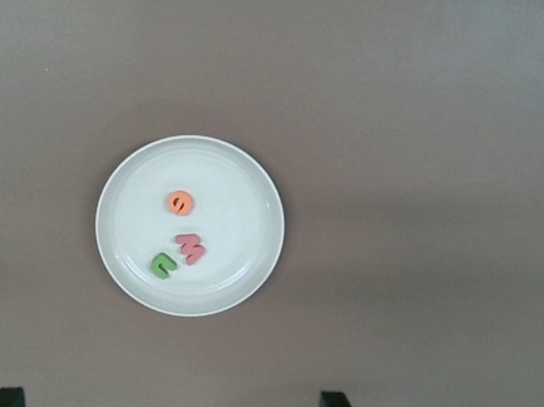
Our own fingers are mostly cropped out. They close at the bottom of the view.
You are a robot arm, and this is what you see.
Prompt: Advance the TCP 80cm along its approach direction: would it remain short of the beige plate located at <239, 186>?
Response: No.

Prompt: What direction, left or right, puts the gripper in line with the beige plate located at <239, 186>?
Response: Right.

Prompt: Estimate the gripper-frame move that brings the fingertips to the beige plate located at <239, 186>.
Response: Right by 4.6cm, up by 5.4cm, forward by 37.5cm.

